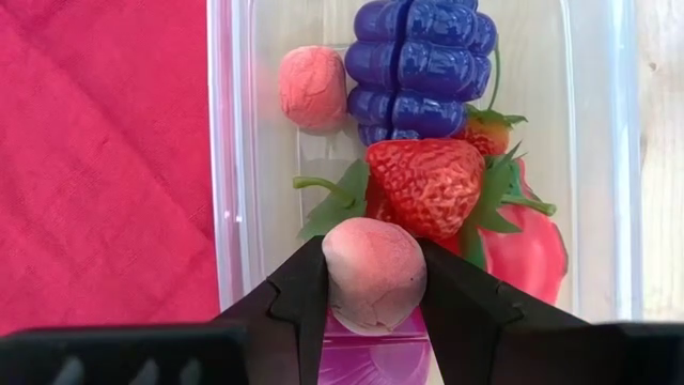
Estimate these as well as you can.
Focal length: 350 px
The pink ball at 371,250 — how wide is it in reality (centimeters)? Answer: 2.5 centimeters.
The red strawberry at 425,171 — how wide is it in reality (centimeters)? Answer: 2.8 centimeters.
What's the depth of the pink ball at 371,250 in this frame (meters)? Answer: 0.086 meters.
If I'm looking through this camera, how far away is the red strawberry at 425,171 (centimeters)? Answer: 9.8 centimeters.
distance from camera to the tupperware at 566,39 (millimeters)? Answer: 155 millimeters.
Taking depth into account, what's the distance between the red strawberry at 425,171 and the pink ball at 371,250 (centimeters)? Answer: 2.9 centimeters.
